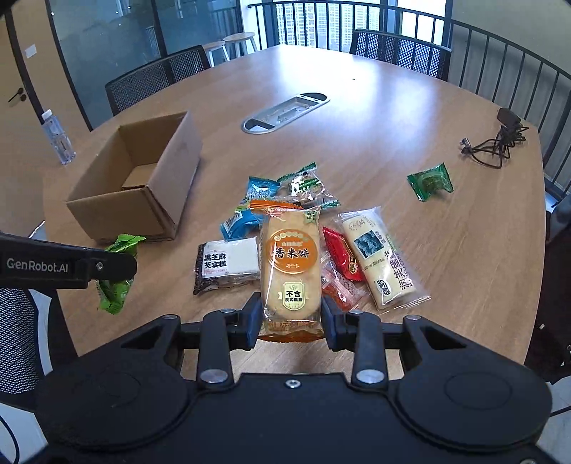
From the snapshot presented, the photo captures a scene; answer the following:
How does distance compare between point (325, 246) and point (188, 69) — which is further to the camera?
point (188, 69)

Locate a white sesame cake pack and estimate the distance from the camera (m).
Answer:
[228,264], 0.285 m

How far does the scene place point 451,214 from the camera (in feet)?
1.112

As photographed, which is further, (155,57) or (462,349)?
(155,57)

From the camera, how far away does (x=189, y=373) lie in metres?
0.228

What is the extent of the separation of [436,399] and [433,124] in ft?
2.003

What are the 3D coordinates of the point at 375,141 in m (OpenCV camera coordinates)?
(0.154, -0.178, 0.458)

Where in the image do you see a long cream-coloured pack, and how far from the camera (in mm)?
(382, 256), 273 mm

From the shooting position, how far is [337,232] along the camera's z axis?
0.331m

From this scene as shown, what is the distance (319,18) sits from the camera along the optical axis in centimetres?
151.5

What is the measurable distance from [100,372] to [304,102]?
25.12 inches

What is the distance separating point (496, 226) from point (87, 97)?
236.7 centimetres

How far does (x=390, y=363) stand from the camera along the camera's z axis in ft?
0.689

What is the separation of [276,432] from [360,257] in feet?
0.842

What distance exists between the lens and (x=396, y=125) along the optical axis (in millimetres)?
494

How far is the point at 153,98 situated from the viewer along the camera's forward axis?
2.419 ft

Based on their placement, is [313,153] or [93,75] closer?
[313,153]

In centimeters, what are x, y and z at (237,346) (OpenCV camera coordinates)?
(-2.0, 4.0, 9.2)

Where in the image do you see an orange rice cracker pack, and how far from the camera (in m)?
(291, 264), 0.142 m

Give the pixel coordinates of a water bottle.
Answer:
(58, 137)

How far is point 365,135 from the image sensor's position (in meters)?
0.471

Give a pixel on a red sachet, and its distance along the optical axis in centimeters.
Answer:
(343, 256), 28.4 centimeters
